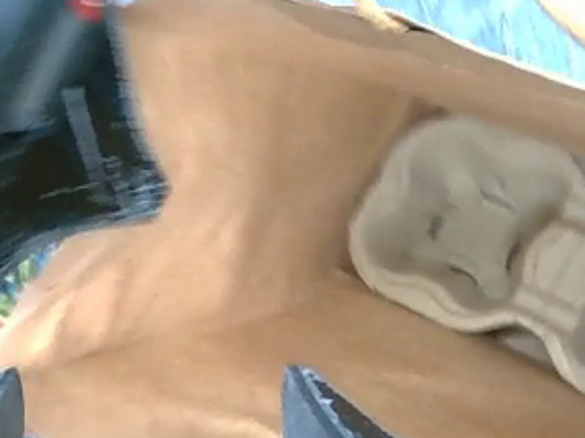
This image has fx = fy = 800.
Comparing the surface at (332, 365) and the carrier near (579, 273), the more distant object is the carrier near (579, 273).
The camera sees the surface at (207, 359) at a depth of 32 cm.
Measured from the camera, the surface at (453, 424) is 35 cm away.
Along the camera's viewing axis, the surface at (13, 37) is 15 cm out.
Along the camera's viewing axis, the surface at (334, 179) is 41 cm out.
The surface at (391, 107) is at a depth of 43 cm.
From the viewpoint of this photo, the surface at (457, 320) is 44 cm away.
